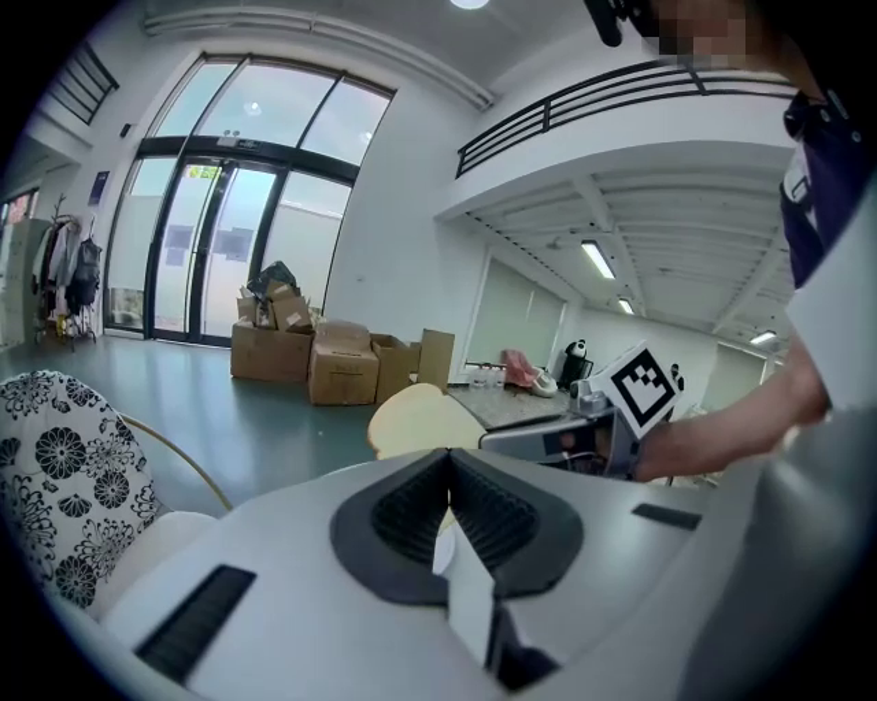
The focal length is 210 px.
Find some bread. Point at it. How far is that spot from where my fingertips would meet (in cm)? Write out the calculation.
Where the fingertips would meet: at (454, 443), depth ≈ 11.0 cm
Bread: at (414, 421), depth ≈ 20.9 cm
Forward = object depth - fingertip depth = 20.9 - 11.0 = 9.9 cm
Right of the fingertips ≈ -3.5 cm
Down from the fingertips ≈ 2.3 cm
Straight-line distance = √(forward² + right² + down²) = √(9.9² + (-3.5)² + 2.3²) = 10.7 cm
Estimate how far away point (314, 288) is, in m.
2.458
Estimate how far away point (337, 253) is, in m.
2.337
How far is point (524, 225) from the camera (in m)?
2.746
